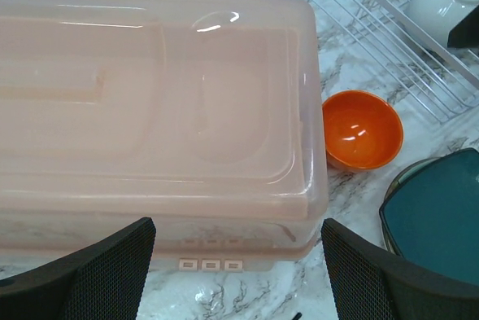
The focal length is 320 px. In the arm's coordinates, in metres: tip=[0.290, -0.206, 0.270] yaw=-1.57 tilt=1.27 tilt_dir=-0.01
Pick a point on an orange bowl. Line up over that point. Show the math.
Orange bowl: pixel (363, 126)
Going straight down, the gripper lands at: (239, 268)
Error right in the image ≈ 0.168 m
Error up in the image ≈ 0.199 m
Image right, in the arm's axes = (cos(yaw), sin(yaw)) = (cos(-1.57), sin(-1.57)) = (0.001, -1.000)
Image up, in the arm's axes = (-sin(yaw), cos(yaw)) = (1.000, 0.001)
Move = error right * image right + error up * image up = 0.168 * (0.001, -1.000) + 0.199 * (1.000, 0.001) = (0.199, -0.168) m
New position = tip + move = (0.290, -0.206) + (0.199, -0.168) = (0.489, -0.374) m
Length of the move = sqrt(0.199^2 + (-0.168)^2) = 0.260 m
Already lined up (within 0.02 m)? 0.260 >= 0.02, so no
